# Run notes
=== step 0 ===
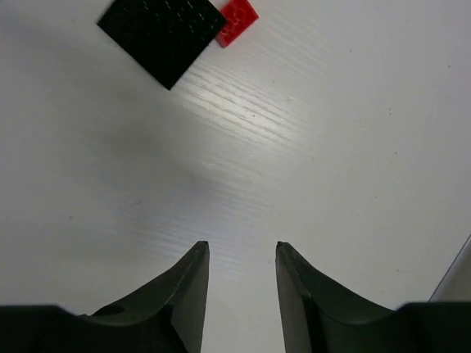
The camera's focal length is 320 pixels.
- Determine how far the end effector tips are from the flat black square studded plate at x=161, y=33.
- 119mm
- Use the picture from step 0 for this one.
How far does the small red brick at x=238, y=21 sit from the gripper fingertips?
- 120mm
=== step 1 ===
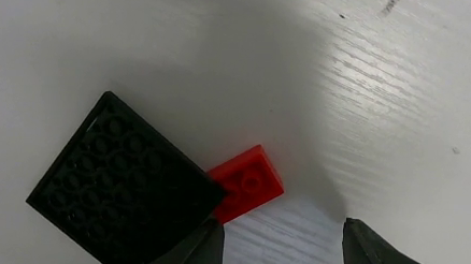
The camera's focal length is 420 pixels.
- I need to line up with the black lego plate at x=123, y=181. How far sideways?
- 49mm left
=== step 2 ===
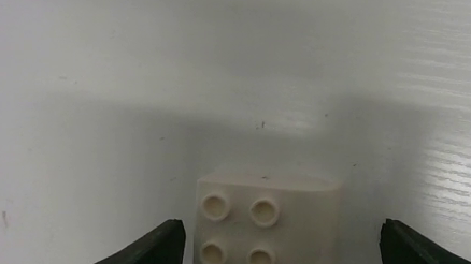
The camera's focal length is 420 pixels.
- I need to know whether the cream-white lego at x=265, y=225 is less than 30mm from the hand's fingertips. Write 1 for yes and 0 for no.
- 1
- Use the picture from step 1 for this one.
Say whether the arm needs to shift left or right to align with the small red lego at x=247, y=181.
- Left
